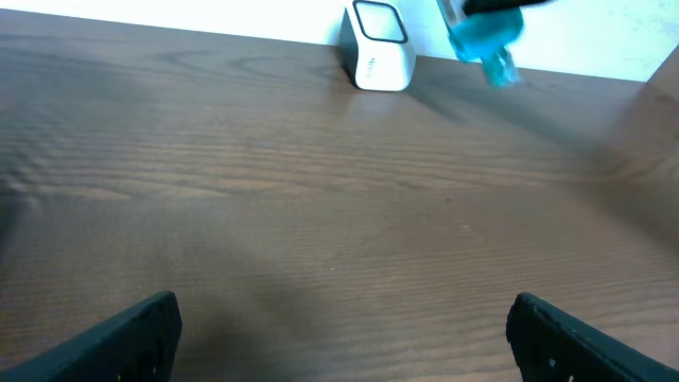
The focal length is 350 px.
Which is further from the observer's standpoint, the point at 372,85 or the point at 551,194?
the point at 372,85

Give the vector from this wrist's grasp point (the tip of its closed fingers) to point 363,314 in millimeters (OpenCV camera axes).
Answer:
(16, 53, 149)

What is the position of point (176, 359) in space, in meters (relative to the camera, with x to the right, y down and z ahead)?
(-0.096, 0.097, 0.199)

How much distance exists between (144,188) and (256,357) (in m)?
0.17

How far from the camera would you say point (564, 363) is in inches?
2.89

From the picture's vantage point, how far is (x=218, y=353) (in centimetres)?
20.6

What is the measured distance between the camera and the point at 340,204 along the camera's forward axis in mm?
318

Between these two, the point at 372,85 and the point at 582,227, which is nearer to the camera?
the point at 582,227

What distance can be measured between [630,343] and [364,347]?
0.734 feet

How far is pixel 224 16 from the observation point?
1.695ft

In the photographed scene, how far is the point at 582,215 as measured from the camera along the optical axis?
1.269 feet

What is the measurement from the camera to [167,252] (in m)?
0.25

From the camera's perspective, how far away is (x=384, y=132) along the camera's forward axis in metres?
0.42

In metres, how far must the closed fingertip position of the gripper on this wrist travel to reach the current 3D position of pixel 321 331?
0.15

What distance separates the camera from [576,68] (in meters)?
0.76

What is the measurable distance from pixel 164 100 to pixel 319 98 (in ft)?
0.60

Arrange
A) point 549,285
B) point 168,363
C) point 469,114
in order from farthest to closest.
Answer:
point 469,114 → point 549,285 → point 168,363

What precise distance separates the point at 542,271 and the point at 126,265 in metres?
0.34

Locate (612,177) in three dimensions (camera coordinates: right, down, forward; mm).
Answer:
(369, -19, 464)

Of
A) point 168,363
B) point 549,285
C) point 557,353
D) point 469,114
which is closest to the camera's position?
point 557,353

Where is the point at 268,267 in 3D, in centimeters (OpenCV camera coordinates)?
(-5.4, 5.6, 25.5)

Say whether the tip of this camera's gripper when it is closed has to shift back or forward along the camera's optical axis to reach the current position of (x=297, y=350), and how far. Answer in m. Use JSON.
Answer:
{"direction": "forward", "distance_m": 0.122}

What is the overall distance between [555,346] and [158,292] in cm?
22.6

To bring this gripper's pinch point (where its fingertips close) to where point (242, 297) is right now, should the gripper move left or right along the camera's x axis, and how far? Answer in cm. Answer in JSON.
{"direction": "left", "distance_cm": 6.7}

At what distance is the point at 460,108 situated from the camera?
0.52 m

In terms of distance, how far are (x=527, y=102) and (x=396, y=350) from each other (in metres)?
0.53

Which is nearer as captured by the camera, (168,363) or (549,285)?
(168,363)
